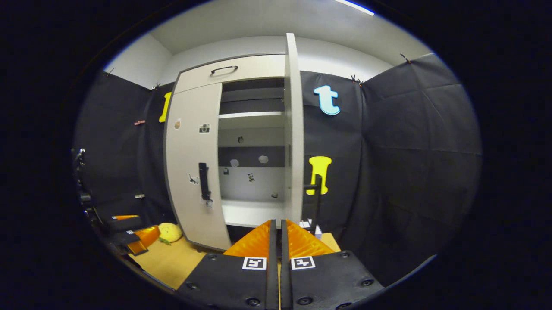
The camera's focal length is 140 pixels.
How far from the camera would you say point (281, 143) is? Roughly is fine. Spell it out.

seven hundred millimetres

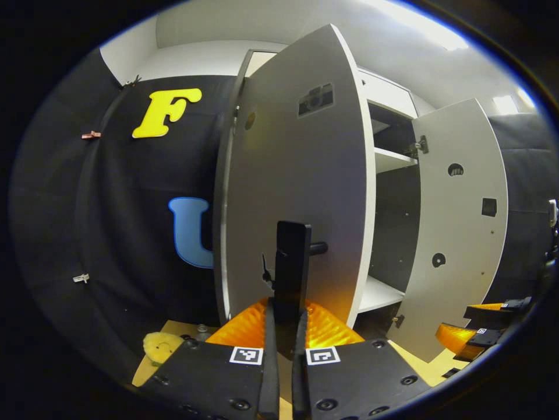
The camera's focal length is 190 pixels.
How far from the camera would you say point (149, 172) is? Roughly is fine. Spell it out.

four hundred forty-eight millimetres

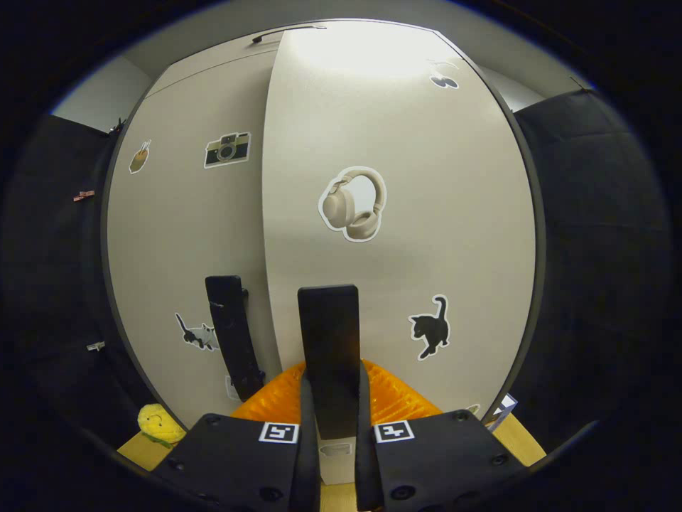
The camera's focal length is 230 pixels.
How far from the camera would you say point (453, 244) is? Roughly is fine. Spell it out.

one hundred forty-five millimetres

